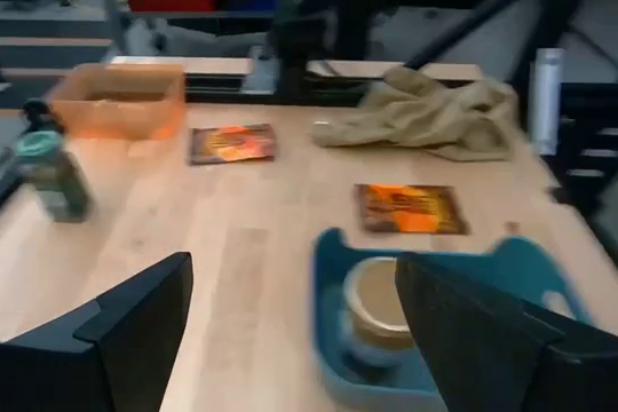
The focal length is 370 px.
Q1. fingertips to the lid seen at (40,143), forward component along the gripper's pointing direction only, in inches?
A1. 11.8 in

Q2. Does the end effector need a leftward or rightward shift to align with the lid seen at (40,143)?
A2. left

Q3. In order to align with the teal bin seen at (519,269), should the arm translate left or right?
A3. right

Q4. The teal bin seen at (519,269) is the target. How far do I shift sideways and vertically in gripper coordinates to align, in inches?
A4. 8.8 in right, 4.3 in down

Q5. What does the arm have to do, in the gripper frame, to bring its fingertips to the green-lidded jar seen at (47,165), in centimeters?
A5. 23.9 cm left, 3.6 cm down, 29.3 cm forward

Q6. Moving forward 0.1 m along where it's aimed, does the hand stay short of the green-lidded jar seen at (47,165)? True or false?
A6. true

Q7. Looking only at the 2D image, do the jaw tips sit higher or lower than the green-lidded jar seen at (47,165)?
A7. lower

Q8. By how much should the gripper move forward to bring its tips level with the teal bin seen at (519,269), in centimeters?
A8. 19.7 cm

